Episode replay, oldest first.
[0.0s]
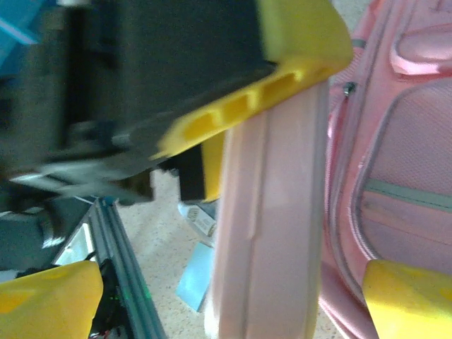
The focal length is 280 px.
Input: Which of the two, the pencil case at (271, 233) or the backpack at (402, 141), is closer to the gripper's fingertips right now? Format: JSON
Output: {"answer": "pencil case"}
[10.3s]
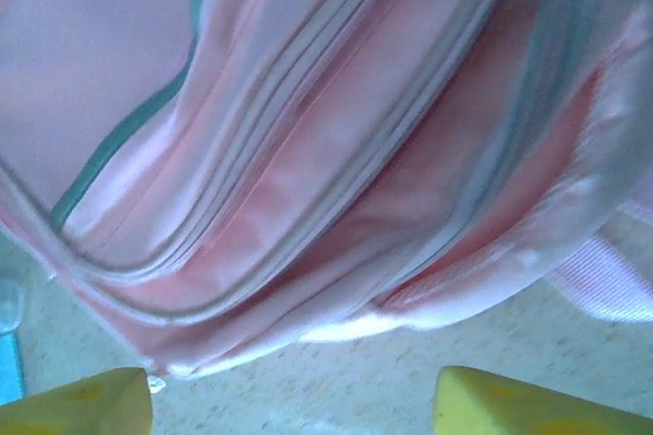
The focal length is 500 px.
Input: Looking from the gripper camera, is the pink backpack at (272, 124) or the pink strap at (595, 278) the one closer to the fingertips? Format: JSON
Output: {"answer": "pink backpack"}
